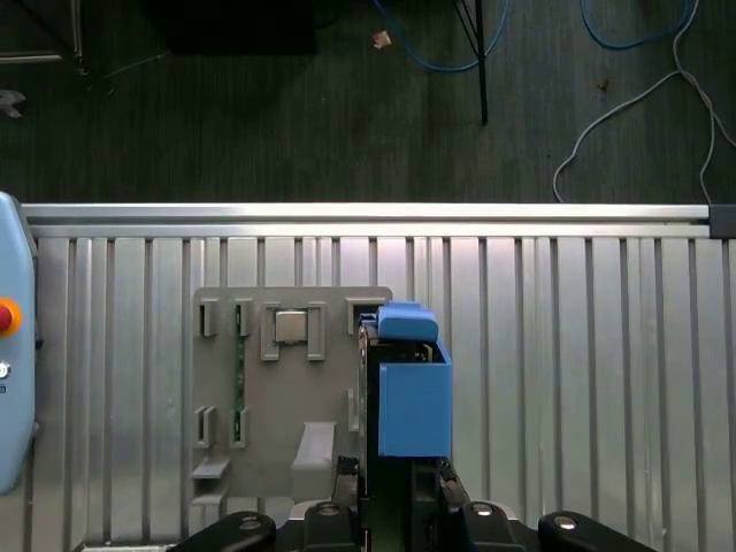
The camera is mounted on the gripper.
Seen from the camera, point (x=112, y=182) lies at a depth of 128 centimetres.
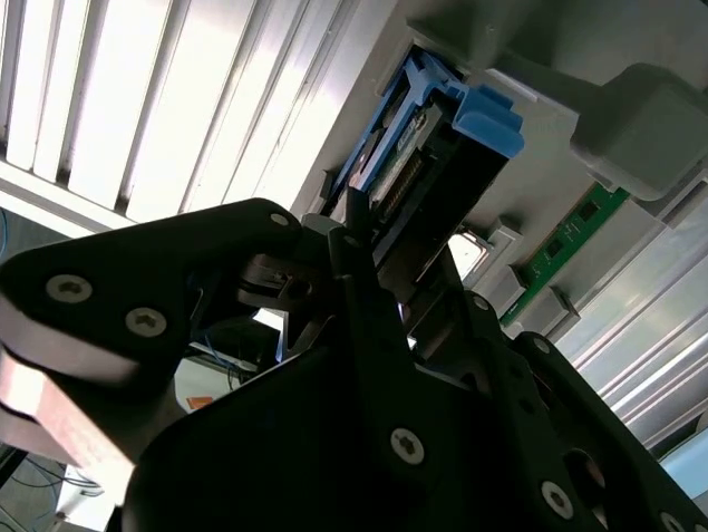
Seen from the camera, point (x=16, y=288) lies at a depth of 6 centimetres.
